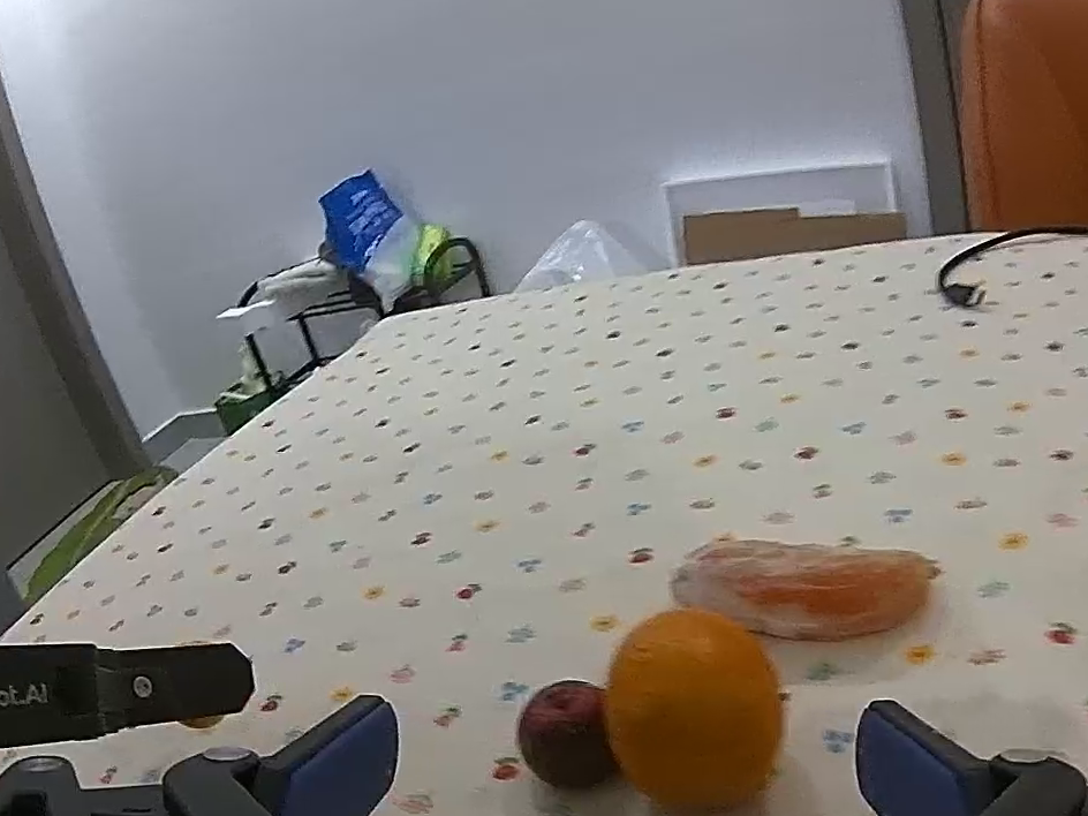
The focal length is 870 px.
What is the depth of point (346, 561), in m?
0.32
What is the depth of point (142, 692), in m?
0.16
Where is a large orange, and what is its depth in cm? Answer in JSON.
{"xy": [692, 686], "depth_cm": 16.7}
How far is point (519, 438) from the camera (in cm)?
36.7
